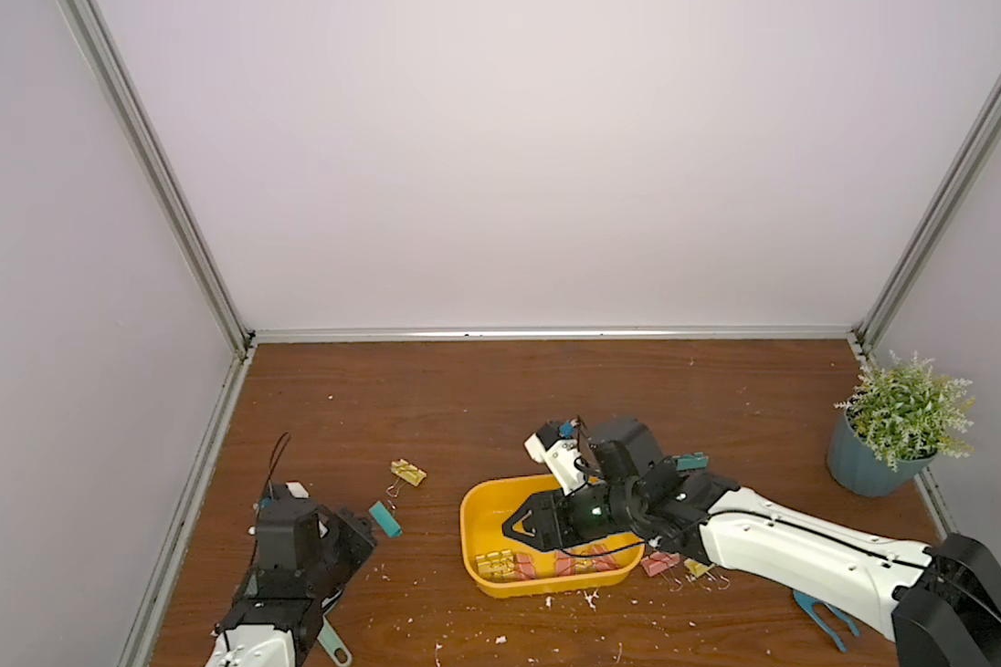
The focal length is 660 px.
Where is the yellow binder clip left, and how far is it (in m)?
(404, 473), 1.026 m
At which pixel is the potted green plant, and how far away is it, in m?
(901, 412), 0.902 m
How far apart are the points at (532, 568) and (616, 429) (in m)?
0.336
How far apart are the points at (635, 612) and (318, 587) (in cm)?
42.7
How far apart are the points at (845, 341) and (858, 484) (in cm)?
35.5
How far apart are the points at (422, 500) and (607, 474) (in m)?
0.411
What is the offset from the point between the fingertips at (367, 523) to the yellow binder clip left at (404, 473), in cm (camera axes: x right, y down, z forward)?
2.7, -5.2, 13.2
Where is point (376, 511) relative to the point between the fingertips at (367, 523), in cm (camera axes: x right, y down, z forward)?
0.7, -1.2, 2.3
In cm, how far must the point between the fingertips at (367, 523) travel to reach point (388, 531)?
3.2
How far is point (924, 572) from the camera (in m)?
0.476
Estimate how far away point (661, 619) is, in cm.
88.9
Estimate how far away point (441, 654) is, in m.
0.862
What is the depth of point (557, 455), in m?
0.783
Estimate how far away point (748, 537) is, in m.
0.571
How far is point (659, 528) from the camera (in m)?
0.633
